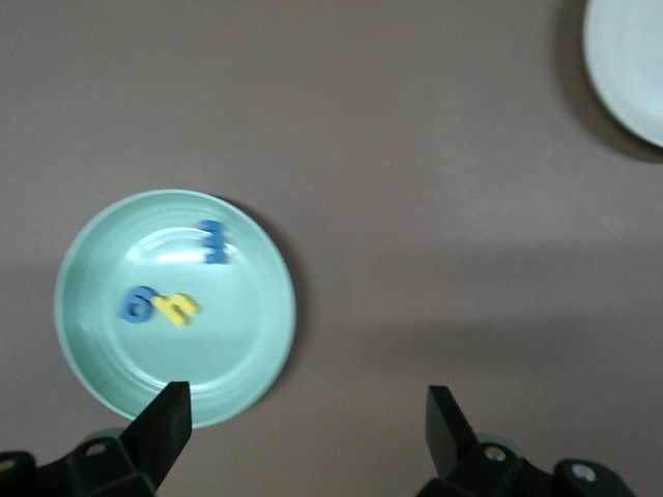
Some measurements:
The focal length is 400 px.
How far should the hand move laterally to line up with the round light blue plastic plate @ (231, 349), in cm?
8.0 centimeters left
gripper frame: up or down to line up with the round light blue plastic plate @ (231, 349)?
down
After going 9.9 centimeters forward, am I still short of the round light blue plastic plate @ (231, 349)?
yes
